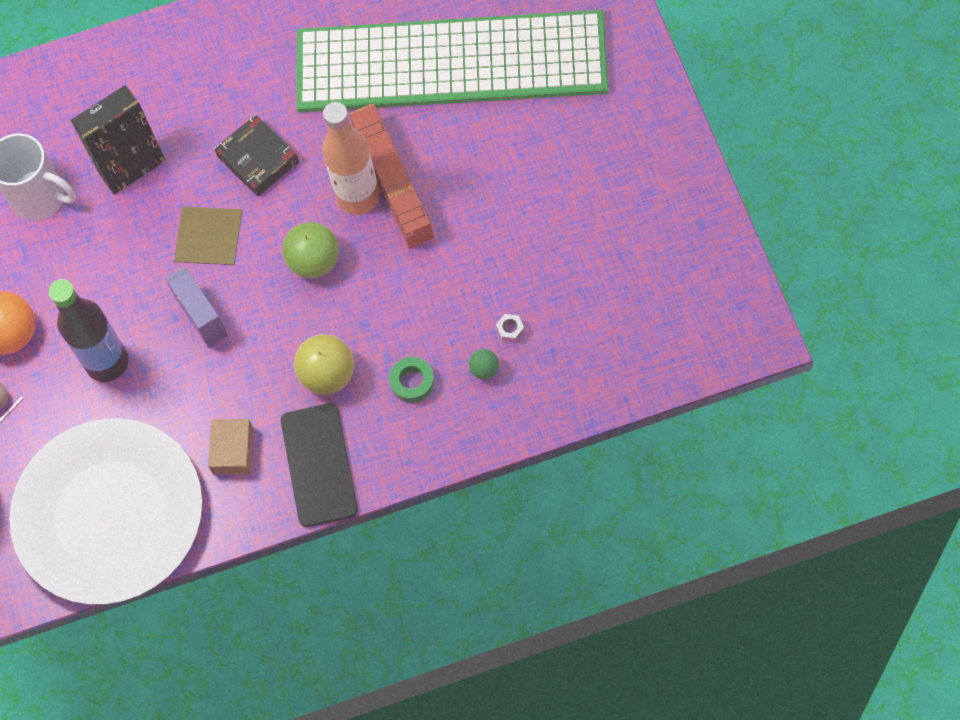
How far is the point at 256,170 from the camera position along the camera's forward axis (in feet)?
8.974

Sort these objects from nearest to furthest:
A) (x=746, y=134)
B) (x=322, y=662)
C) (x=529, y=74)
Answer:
(x=529, y=74) → (x=322, y=662) → (x=746, y=134)

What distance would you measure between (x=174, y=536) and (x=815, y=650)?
837 mm

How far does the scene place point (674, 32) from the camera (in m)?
3.894

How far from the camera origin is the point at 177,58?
2842 mm

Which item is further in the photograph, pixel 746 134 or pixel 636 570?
pixel 746 134

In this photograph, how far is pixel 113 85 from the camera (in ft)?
9.293

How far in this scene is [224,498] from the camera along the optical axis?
258.6cm

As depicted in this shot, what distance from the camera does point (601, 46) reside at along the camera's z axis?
9.135 feet

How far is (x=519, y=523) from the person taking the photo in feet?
11.610

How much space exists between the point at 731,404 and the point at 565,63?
101.3cm

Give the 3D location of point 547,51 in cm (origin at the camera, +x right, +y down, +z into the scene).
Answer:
(9.4, -43.0, 278.7)

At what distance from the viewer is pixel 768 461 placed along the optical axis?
3550mm

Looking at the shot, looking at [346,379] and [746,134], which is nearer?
[346,379]

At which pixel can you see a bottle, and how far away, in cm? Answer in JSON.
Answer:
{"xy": [88, 333], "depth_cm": 252.6}

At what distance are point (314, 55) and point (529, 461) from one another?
0.672 metres

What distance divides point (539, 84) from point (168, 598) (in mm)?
1278

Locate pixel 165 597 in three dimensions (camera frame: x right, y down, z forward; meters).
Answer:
(-0.556, 0.420, 3.533)
